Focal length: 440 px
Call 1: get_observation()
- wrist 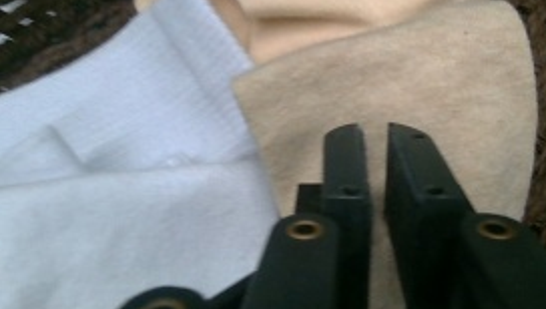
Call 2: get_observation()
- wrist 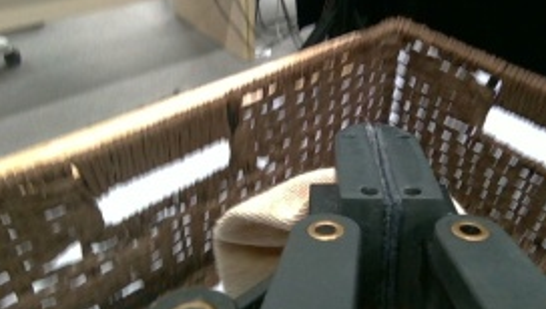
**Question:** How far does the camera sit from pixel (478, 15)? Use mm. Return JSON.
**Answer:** {"result_mm": 1236}

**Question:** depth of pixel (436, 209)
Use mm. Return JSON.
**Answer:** {"result_mm": 79}

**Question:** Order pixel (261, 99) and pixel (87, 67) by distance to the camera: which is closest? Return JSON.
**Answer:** {"result": "pixel (261, 99)"}

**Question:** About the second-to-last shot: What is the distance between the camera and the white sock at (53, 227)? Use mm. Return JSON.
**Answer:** {"result_mm": 113}

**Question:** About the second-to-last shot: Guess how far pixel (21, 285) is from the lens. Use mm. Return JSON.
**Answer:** {"result_mm": 109}

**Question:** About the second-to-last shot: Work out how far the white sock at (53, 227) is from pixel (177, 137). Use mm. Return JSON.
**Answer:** {"result_mm": 46}

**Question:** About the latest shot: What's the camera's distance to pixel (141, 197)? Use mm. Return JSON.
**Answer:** {"result_mm": 242}

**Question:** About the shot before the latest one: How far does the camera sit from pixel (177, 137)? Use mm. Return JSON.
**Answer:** {"result_mm": 146}

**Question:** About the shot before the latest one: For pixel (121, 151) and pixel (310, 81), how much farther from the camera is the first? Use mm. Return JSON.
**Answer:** {"result_mm": 49}

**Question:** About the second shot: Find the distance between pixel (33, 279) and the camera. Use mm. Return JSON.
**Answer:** {"result_mm": 222}

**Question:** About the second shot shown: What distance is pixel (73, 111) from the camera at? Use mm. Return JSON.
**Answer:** {"result_mm": 1513}

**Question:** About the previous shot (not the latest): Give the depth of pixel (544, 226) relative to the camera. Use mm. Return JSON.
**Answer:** {"result_mm": 134}

